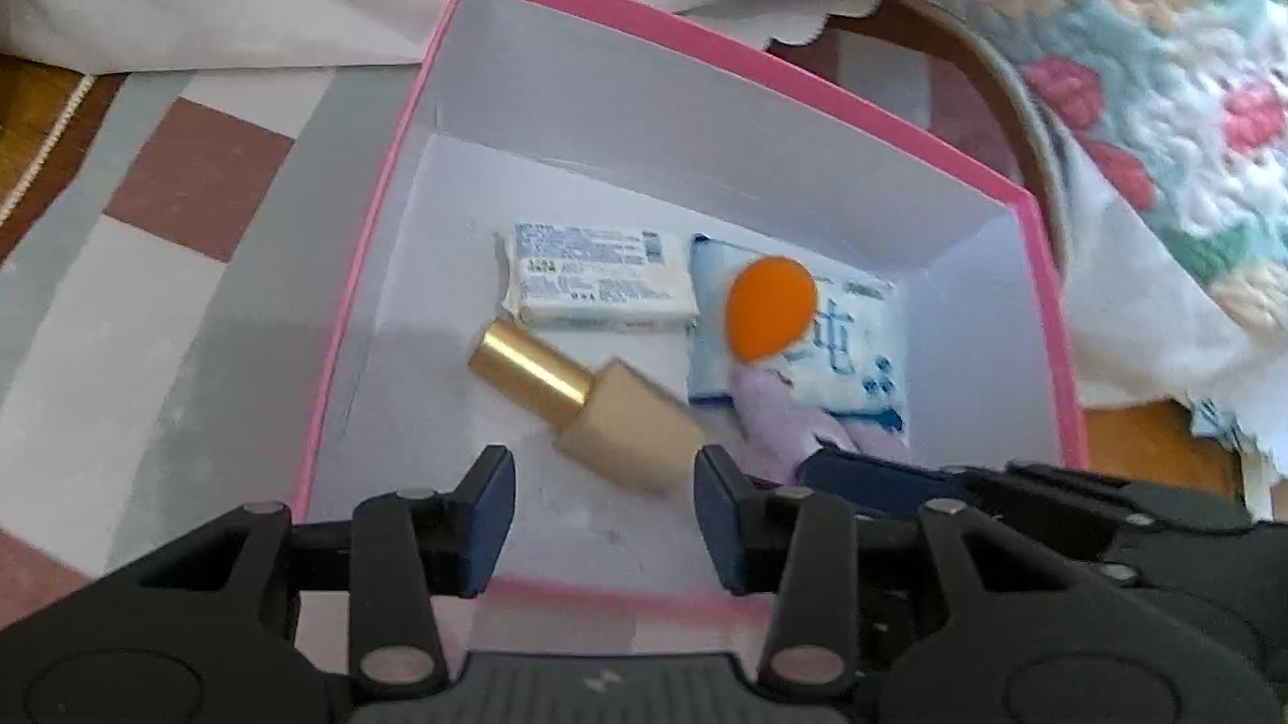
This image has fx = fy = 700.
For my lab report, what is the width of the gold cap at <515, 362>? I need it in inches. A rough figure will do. 1 in
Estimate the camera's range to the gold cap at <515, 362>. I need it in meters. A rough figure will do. 0.25 m
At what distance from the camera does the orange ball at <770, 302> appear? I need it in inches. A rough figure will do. 11 in
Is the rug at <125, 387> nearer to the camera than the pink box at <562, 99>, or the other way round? The rug
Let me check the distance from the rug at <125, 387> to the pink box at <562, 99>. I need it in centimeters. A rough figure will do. 21 cm
